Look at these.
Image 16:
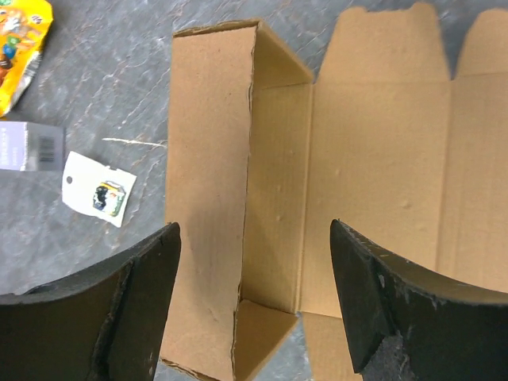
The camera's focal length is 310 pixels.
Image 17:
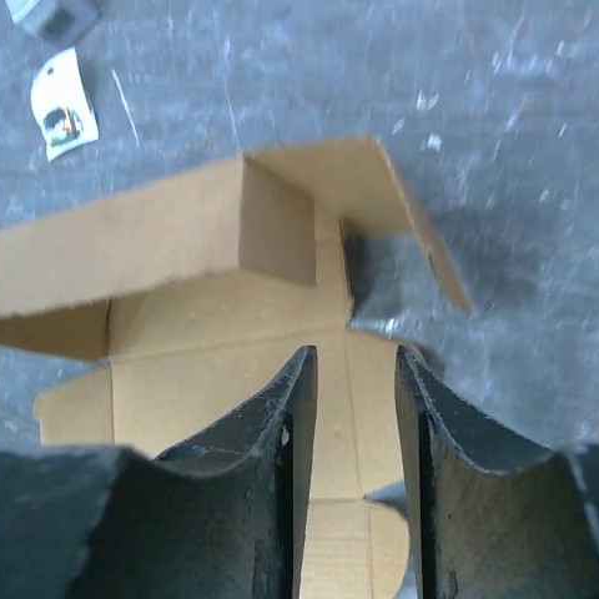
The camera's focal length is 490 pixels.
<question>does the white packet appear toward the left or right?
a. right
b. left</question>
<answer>b.</answer>
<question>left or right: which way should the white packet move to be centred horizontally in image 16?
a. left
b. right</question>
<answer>b.</answer>
